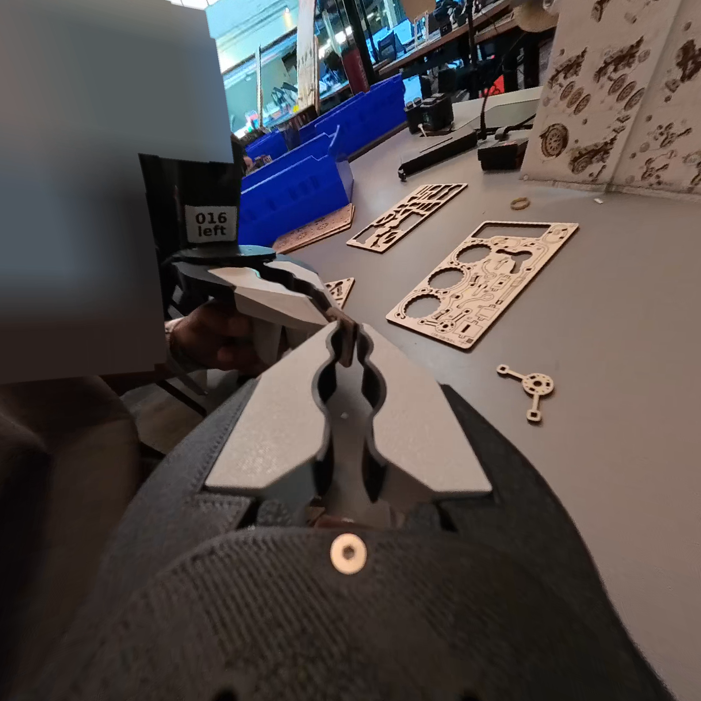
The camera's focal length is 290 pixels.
distance the point at x=445, y=122 to the point at x=309, y=223 (cm):
39.5
measured depth of the point at x=421, y=40 (cm):
221.5
depth at the point at x=299, y=171 (cm):
50.2
viewer distance to the point at x=453, y=410 (cm):
8.4
camera-to-point at x=309, y=223 distance (cm):
56.7
3D distance between the point at x=299, y=171 and the point at x=203, y=330 (cm):
39.3
depth of the point at x=203, y=330 (cm):
23.9
far object the point at x=445, y=122 vs the point at x=78, y=418:
point at x=445, y=122
